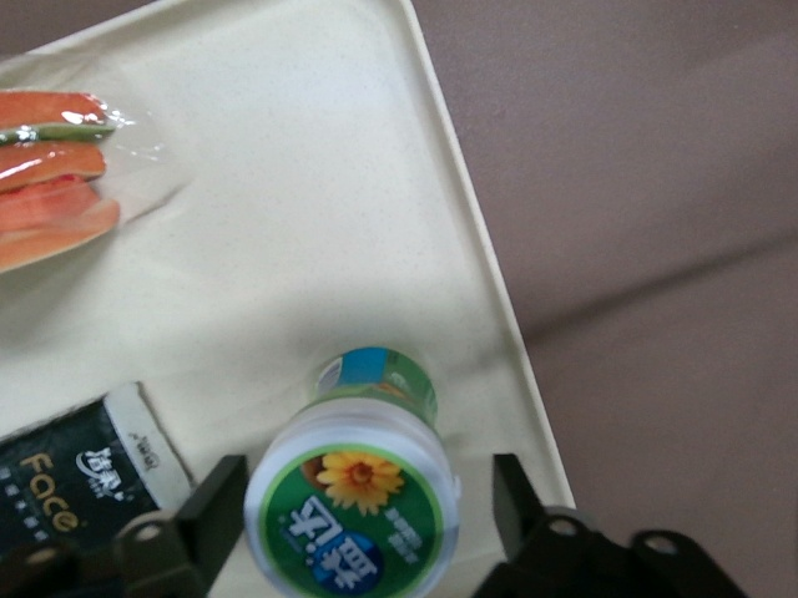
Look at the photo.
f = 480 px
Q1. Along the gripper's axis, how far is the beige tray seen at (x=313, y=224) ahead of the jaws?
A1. 4.3 cm

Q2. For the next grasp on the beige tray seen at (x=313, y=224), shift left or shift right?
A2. left

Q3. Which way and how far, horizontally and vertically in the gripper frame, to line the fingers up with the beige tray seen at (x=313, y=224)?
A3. 2.6 cm left / 7.8 cm up

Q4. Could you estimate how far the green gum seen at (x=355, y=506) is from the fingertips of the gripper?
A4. 4.2 cm

